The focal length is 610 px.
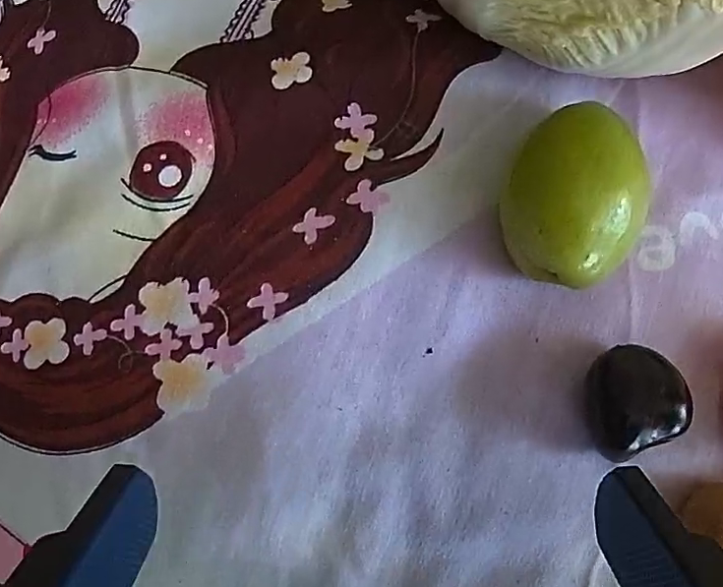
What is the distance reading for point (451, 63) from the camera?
0.257 m

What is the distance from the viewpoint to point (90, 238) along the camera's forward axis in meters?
0.250

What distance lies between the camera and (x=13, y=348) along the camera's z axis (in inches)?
9.61

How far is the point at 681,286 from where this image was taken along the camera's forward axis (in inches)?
9.23

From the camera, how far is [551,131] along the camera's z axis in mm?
214

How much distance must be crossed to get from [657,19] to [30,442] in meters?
0.298

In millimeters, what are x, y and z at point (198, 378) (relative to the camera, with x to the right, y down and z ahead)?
(-67, 34, 237)

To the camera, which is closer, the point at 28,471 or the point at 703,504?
the point at 703,504

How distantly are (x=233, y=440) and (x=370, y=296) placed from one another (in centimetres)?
8.0

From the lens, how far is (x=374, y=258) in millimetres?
242

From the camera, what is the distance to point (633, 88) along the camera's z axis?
24.9 centimetres

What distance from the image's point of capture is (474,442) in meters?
0.229

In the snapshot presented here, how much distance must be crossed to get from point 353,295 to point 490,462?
0.086 meters

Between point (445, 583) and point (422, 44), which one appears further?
point (422, 44)

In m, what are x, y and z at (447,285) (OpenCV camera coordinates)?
(0.034, -0.003, 0.240)

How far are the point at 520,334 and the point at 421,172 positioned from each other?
3.10 inches

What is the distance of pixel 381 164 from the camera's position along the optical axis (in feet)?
0.818

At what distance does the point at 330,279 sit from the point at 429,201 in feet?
0.172

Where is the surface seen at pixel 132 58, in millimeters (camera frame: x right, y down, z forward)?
(-111, -114, 260)

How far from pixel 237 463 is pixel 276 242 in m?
0.091

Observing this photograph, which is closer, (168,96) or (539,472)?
(539,472)
